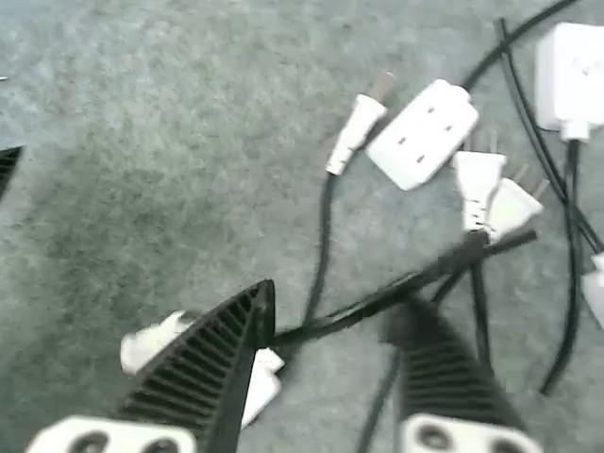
Operator: Could you check which is nearer to the camera, the surface at (324, 81) or the surface at (209, 360)?
Robot: the surface at (209, 360)
Operator: What distance is the surface at (88, 147) from the camera at? Round it.
Robot: 22 cm
Operator: Compute the depth of the surface at (427, 19) in camera coordinates. Round it.
Robot: 23 cm
Operator: Depth reading at the surface at (591, 130)? Round it.
Robot: 23 cm
Operator: How far does the camera sit from the surface at (475, 320)? Round it.
Robot: 22 cm
Operator: is the camera less than 40 cm away from the surface at (45, 205)
Return a boolean.
Robot: true
Operator: Work out how far the surface at (88, 147) is from the surface at (45, 205). Round it.
Robot: 4 cm
